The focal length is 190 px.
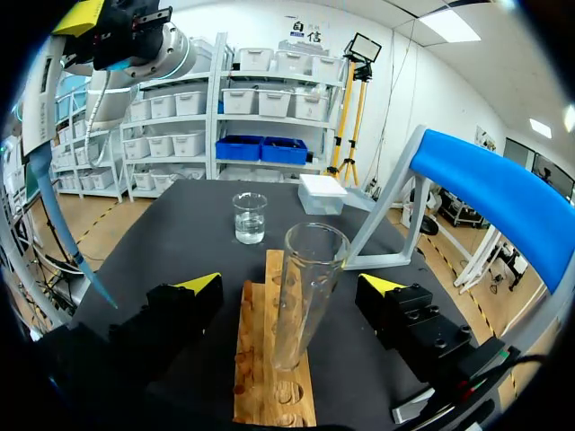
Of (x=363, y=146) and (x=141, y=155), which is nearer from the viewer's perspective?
(x=141, y=155)

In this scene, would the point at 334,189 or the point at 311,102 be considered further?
the point at 311,102

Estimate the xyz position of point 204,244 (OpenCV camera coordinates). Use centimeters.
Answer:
(-17.0, 6.8, 33.8)

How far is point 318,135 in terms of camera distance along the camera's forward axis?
215.8 cm

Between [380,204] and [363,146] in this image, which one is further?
[363,146]

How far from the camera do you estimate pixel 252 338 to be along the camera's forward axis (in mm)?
186

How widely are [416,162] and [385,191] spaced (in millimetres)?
68

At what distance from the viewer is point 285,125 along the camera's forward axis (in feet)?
6.843

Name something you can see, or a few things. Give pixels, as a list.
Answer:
- upright tube (310, 256)

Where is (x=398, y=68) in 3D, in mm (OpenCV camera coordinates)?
(1447, -1909, 1720)

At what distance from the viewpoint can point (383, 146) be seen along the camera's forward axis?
228.1 cm

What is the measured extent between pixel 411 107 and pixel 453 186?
9.143 feet

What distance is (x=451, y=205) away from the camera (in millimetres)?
2226

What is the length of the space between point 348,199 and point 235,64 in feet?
5.979

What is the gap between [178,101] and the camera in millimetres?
1354

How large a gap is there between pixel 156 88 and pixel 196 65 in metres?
0.719

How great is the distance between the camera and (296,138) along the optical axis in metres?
2.175

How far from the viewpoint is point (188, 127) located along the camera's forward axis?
1894 millimetres
